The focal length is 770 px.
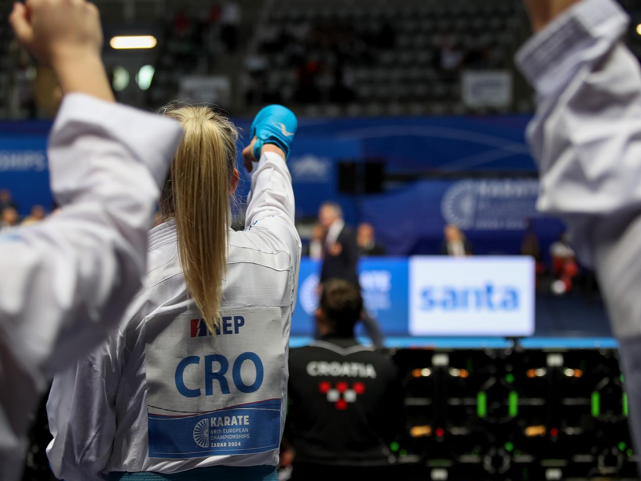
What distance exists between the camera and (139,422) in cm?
179

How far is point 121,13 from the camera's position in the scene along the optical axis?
21.9 metres

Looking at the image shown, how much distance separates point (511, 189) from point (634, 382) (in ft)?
52.1

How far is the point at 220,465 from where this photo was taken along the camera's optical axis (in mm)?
1799

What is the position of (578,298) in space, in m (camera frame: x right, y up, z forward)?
(5.06, -1.15, 15.29)

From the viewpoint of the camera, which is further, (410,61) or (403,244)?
(410,61)

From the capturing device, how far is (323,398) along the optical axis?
3.92 meters

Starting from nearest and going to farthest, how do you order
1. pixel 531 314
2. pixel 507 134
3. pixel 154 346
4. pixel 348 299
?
1. pixel 154 346
2. pixel 348 299
3. pixel 531 314
4. pixel 507 134

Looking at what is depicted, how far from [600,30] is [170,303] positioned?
1187 mm

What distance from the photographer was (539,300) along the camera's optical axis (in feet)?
51.5

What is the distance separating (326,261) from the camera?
9801mm

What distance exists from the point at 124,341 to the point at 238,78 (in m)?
18.6

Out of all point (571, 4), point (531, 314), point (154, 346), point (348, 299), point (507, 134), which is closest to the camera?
point (571, 4)

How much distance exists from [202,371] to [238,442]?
0.19 metres

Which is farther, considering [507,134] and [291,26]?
[291,26]

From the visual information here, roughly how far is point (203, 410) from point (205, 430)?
0.05m

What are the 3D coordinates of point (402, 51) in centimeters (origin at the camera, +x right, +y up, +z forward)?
(215, 497, 2041)

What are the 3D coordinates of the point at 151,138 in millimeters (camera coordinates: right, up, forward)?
(-226, 136, 1024)

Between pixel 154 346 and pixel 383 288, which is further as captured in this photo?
pixel 383 288

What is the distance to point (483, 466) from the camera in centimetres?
477

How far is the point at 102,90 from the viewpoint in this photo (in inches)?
42.0

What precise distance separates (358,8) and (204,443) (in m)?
21.2

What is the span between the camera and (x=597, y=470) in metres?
4.76
